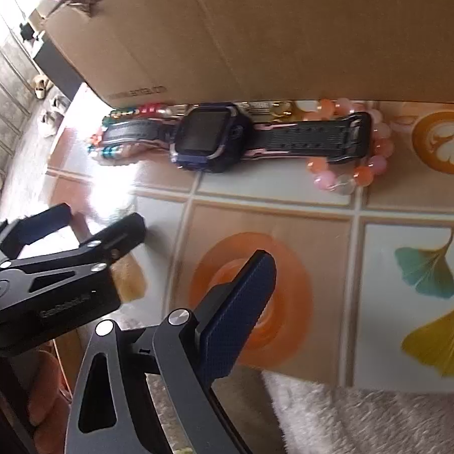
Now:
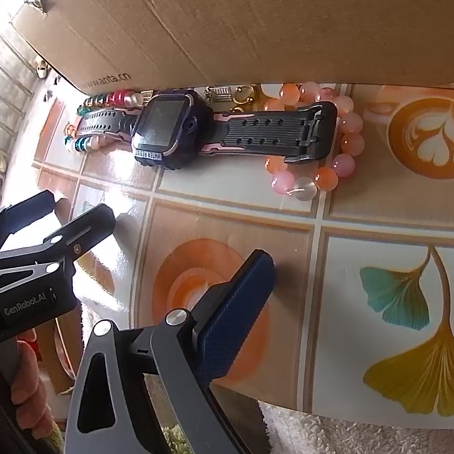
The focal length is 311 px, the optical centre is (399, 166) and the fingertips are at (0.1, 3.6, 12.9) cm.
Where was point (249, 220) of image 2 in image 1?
[292, 214]
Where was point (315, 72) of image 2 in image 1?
[348, 90]
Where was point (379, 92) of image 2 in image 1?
[401, 107]
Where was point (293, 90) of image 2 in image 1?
[328, 105]
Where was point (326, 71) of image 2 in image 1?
[358, 89]
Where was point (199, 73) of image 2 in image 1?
[239, 89]
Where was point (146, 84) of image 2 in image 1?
[182, 97]
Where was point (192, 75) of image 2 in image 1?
[231, 91]
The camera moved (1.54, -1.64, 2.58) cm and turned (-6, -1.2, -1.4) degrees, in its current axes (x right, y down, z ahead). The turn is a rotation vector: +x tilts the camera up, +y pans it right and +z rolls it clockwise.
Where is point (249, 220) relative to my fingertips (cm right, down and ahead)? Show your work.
In image 1: (292, 214)
Lens distortion: too large to triangulate
Depth: about 12.2 cm
Right of the camera: about -6.5 cm
Down from the camera: about 2.3 cm
From the fingertips = (right, down, depth) - fingertips = (-6.5, 2.3, 12.2) - (0.1, 3.6, 12.9) = (-6.6, -1.3, -0.7) cm
Would closing now pinch that exact spot? no
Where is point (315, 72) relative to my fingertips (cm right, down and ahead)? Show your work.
In image 1: (348, 90)
Lens distortion: too large to triangulate
Depth: about 13.7 cm
Right of the camera: about -3.9 cm
Down from the camera: about -4.4 cm
From the fingertips = (right, down, depth) - fingertips = (-3.9, -4.4, 13.7) - (0.1, 3.6, 12.9) = (-4.0, -8.0, 0.8) cm
Would closing now pinch that exact spot? no
